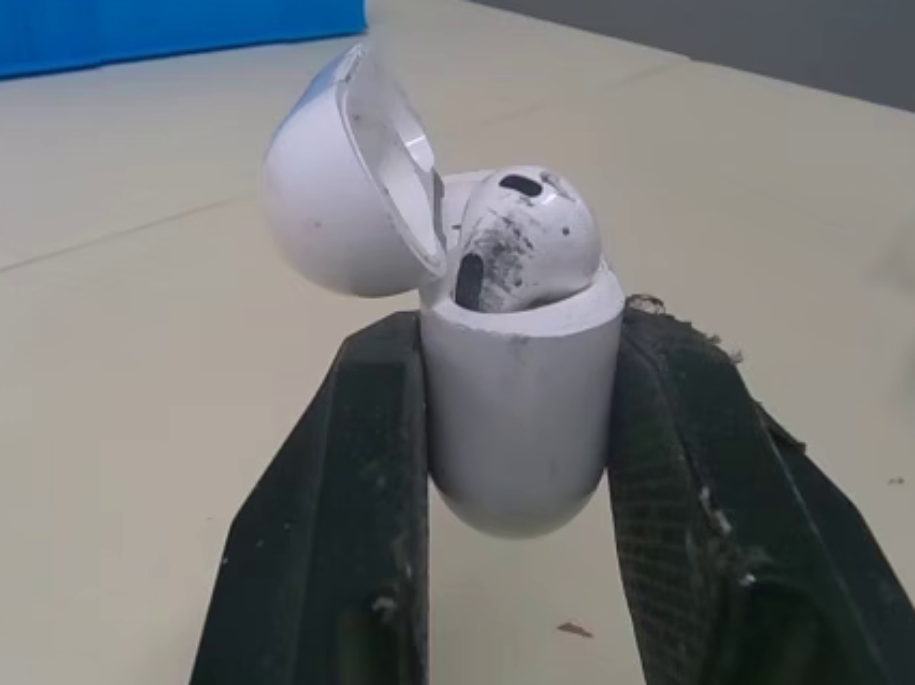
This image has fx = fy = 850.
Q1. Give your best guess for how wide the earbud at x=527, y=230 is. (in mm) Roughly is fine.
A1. 13 mm

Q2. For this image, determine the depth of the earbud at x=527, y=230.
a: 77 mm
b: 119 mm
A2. a

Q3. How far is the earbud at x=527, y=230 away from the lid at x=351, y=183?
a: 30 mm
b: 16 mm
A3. b

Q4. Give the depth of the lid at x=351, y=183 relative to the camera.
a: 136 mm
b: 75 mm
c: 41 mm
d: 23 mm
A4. b

